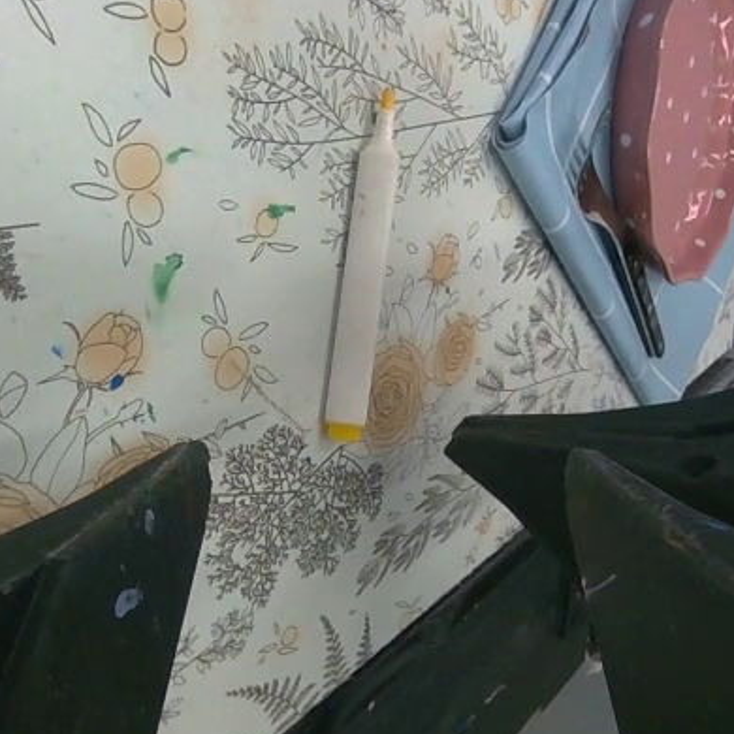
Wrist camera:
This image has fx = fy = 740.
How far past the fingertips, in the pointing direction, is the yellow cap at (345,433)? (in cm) around 6cm
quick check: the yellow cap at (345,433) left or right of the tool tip left
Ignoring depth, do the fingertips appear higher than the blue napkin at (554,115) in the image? no
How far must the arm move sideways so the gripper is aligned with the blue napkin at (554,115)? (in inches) 3in right
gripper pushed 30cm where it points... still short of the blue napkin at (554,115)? no
